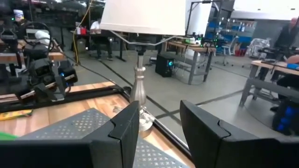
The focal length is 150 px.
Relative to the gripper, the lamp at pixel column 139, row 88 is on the left.
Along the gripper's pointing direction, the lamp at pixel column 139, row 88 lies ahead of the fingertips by 39.0 centimetres.
